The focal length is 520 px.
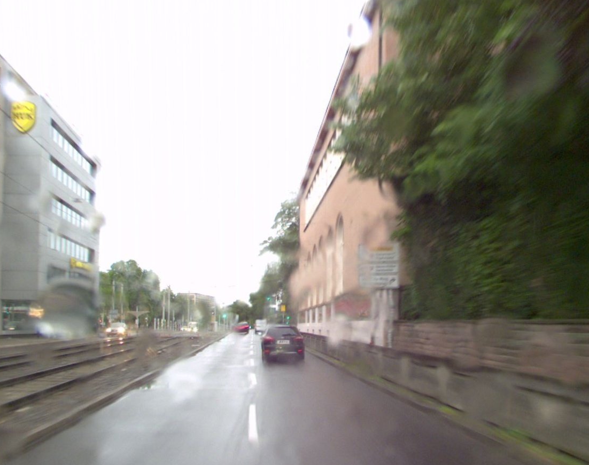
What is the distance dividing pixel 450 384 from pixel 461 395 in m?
0.51

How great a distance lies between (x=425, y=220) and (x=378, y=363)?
500cm

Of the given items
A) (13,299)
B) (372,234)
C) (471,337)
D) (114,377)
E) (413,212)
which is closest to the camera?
(471,337)

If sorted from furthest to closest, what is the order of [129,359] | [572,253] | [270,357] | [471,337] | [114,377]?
1. [129,359]
2. [270,357]
3. [114,377]
4. [471,337]
5. [572,253]

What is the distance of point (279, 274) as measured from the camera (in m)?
64.0

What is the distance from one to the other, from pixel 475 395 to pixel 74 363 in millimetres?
15725

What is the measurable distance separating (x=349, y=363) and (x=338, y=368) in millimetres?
388

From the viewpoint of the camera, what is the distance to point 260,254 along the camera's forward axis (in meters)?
67.3

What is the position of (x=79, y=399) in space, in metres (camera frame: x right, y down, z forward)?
(-4.05, 3.08, 9.25)

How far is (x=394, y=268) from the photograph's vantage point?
61.9ft

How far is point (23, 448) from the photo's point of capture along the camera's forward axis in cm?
595

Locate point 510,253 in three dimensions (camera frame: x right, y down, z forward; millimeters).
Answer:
(4524, 490, 11130)

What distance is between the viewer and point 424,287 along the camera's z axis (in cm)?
1678

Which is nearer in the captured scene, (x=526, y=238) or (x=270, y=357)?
(x=526, y=238)

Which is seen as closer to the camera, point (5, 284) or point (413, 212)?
point (413, 212)

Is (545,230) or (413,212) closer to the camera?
(545,230)

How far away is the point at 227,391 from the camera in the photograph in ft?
35.9

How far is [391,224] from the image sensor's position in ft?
70.8

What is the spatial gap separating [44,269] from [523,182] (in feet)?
129

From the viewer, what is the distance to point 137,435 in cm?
654

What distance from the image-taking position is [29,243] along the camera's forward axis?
40.4 m

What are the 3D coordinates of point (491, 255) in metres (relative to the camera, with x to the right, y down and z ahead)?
(4.45, 0.59, 11.97)

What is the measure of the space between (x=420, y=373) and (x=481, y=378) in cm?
260
